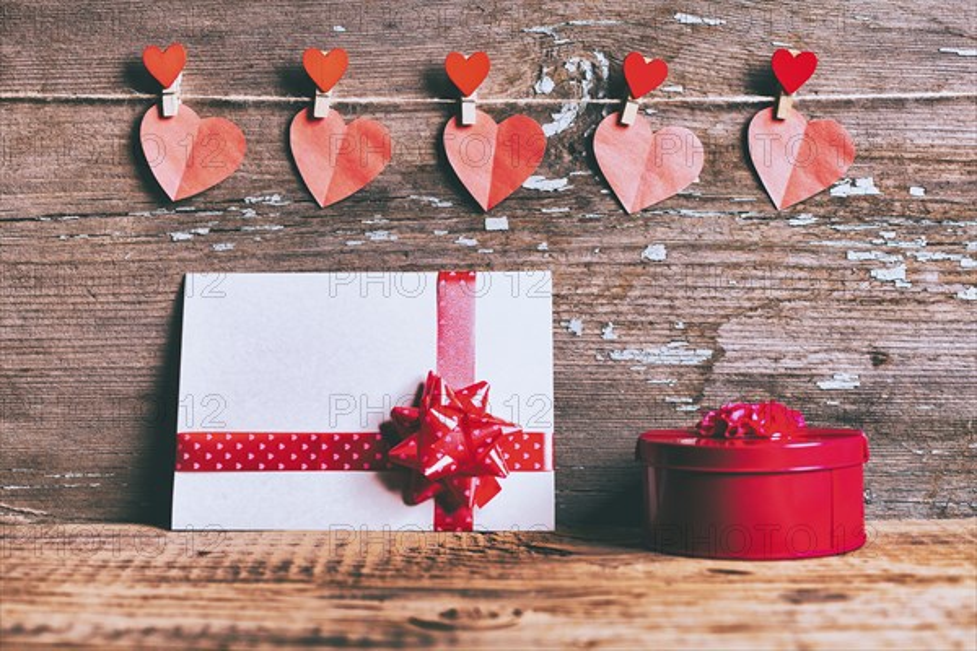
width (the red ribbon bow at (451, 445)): 2.4 in.
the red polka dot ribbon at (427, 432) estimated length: 6.6 in.
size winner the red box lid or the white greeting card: The white greeting card.
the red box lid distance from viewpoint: 22.9 in.
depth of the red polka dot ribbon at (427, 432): 24.9 in.
